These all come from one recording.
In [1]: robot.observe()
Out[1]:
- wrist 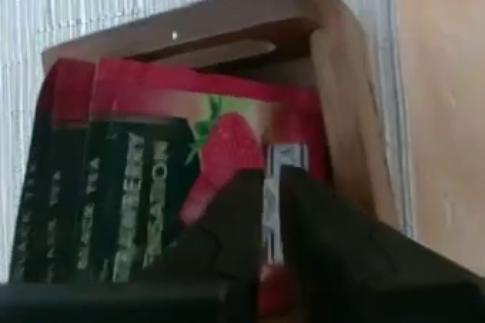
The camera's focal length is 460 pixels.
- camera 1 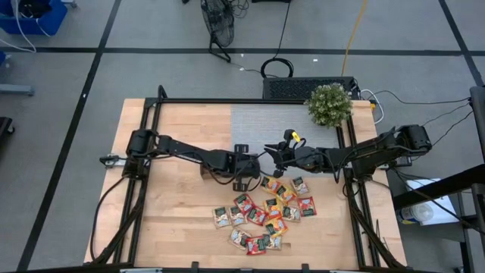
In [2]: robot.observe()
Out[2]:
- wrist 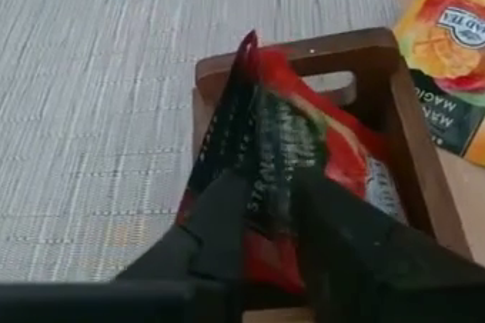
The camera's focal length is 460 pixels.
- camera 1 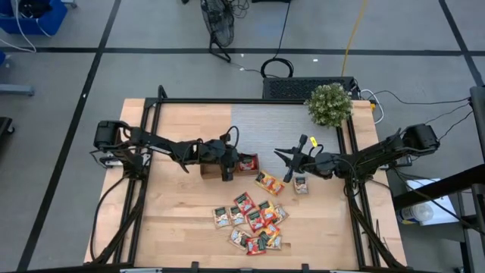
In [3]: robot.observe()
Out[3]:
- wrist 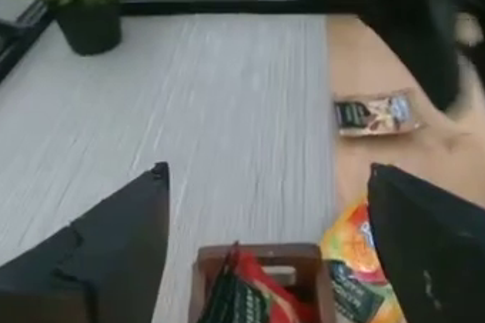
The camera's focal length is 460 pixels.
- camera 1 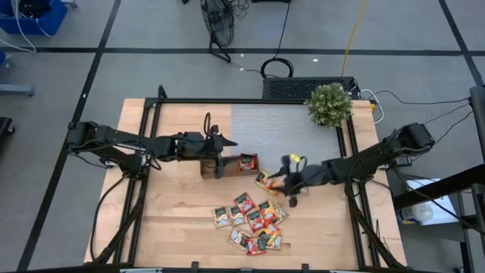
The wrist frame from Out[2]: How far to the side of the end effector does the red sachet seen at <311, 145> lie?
Right by 1.6 centimetres.
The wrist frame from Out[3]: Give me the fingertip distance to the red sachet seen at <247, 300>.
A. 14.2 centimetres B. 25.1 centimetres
A. 14.2 centimetres
